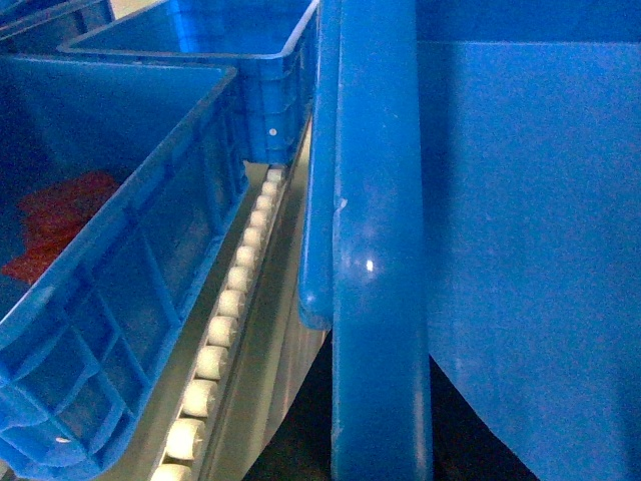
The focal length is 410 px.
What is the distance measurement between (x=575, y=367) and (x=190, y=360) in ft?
1.079

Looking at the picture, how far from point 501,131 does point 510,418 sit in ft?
0.546

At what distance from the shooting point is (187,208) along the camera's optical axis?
15.81 inches

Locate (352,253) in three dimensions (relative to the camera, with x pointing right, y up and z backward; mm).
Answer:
(4, -1, -67)

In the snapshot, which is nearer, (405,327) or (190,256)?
(405,327)

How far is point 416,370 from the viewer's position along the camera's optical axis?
0.064 meters

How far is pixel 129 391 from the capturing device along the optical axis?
12.55 inches

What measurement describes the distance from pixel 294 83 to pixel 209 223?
0.259 meters

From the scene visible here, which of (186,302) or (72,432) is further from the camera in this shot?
(186,302)

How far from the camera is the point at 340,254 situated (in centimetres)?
6.8

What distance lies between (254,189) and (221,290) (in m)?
0.212

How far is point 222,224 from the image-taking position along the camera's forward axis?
0.494 meters

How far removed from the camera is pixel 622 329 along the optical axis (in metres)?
0.218

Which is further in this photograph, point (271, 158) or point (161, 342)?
point (271, 158)

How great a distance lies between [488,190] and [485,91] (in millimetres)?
68

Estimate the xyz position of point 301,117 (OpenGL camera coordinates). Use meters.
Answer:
(-0.044, 0.211, -0.649)

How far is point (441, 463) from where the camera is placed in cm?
6.7

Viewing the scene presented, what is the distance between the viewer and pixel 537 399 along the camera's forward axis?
209 mm

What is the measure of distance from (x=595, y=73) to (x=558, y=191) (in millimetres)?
90

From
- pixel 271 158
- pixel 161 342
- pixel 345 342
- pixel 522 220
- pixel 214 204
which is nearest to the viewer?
pixel 345 342

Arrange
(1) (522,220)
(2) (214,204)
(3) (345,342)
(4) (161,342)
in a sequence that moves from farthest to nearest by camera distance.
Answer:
(2) (214,204)
(4) (161,342)
(1) (522,220)
(3) (345,342)

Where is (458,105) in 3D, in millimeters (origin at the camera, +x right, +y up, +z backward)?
(81, 92, -258)

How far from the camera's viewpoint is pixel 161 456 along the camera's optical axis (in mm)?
324
